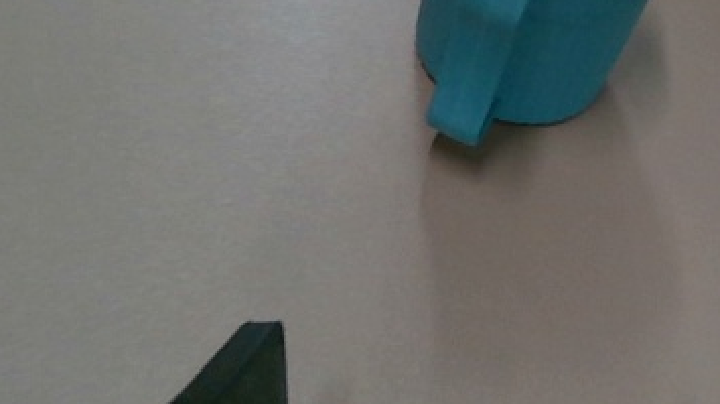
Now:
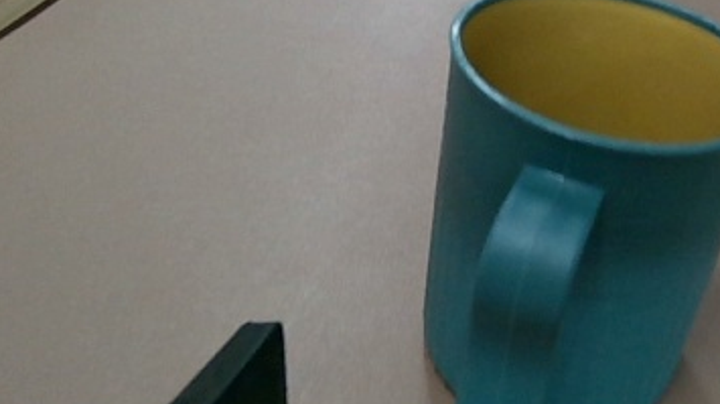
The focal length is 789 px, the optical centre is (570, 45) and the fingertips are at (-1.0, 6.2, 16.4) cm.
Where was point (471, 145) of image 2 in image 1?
out of view
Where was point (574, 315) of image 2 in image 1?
[527, 33]
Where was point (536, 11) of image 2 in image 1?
out of view
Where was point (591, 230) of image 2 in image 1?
out of view
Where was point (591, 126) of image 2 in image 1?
out of view
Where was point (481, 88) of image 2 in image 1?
out of view
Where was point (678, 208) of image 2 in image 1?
out of view
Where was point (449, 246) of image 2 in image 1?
out of view
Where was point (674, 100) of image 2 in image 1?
out of view
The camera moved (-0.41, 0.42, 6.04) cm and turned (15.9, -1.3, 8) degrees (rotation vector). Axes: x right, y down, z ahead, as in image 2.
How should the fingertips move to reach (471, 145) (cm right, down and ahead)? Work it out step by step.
In image 1: out of view, so can't triangulate
Depth ≈ 17.3 cm
Right of the camera = (x - centre x) · depth / focal length = (471 - 570) · 17.3 / 789 = -2.2 cm
Down from the camera = (y - centre y) · depth / focal length = (145 - 45) · 17.3 / 789 = 2.2 cm
From the fingertips = (right, down, depth) - fingertips = (-2.2, 2.2, 17.3) - (-1.0, 6.2, 16.4) = (-1.2, -4.0, 0.9) cm
Would closing now pinch that exact spot? no
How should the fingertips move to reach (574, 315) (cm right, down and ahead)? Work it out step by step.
In image 1: (527, 33)
Lens distortion: small
With the camera's turn undone = (527, 33) rotated by (-15.9, 1.3, -8) degrees = (558, 261)
Shift in y = 261 - 315 = -54 px
Pixels from centre = 261 - 45 = 216 px
Depth = (focal length · move down - pixels from centre · move ahead) / shift = (789 · 0.42 - 216 · 6.04) / (-54) = (331.38 - 1304.64) / (-54) = -973.26 / (-54) = 18.0 cm
Right of the camera = (x - centre x) · depth / focal length = (574 - 570) · 18.0 / 789 = 0.1 cm
Down from the camera = (y - centre y) · depth / focal length = (315 - 45) · 18.0 / 789 = 6.2 cm
From the fingertips = (right, down, depth) - fingertips = (0.1, 6.2, 18.0) - (-1.0, 6.2, 16.4) = (1.1, 0.0, 1.6) cm
Would closing now pinch that exact spot? maybe
